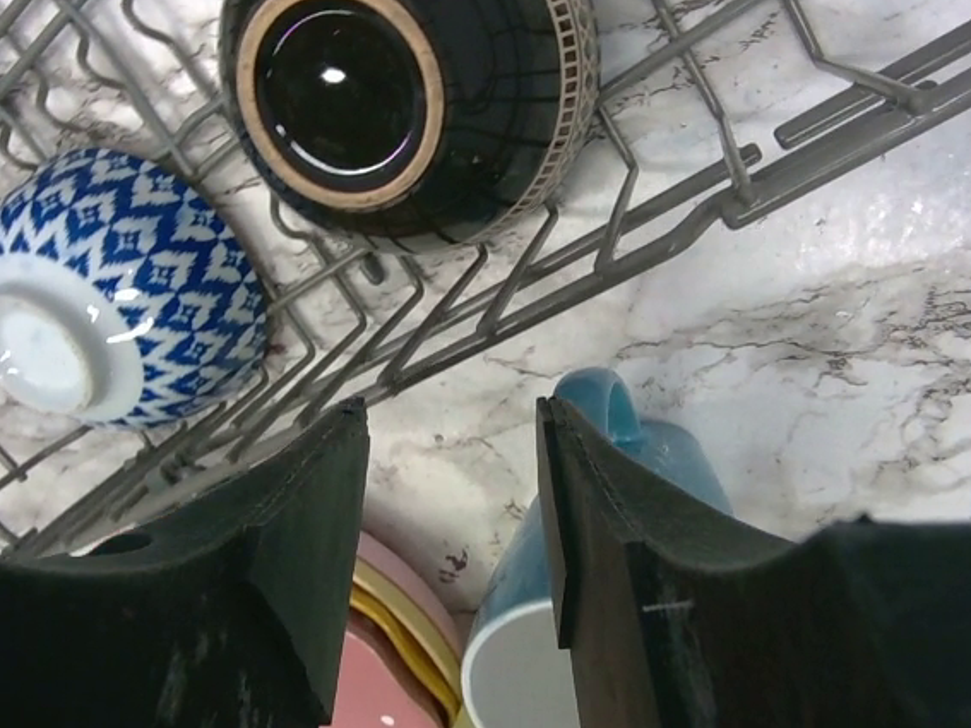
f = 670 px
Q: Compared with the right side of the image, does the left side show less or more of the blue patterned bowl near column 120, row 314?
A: More
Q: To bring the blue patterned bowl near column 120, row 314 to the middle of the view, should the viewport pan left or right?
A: Left
